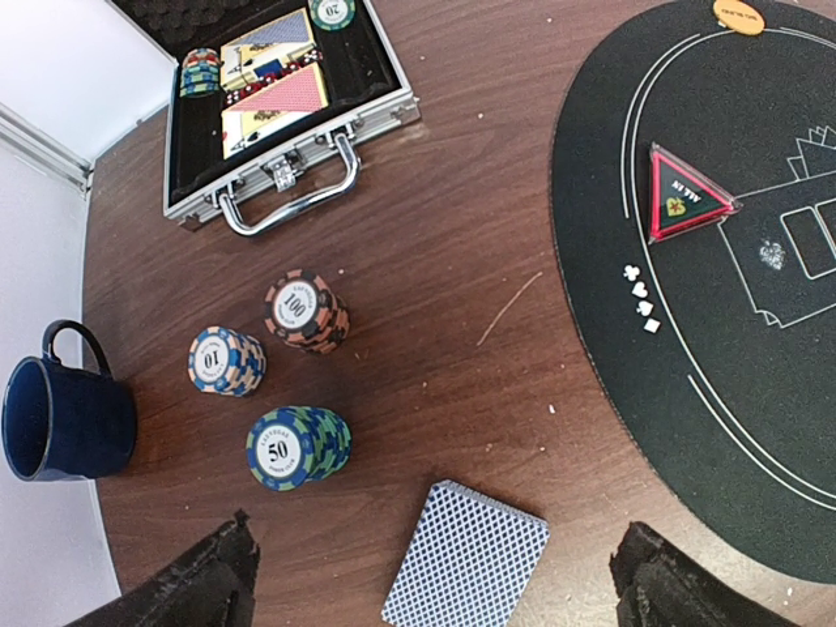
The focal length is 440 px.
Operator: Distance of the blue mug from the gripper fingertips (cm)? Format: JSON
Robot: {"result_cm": 27.2}
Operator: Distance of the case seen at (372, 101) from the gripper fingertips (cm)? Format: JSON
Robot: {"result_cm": 26.8}
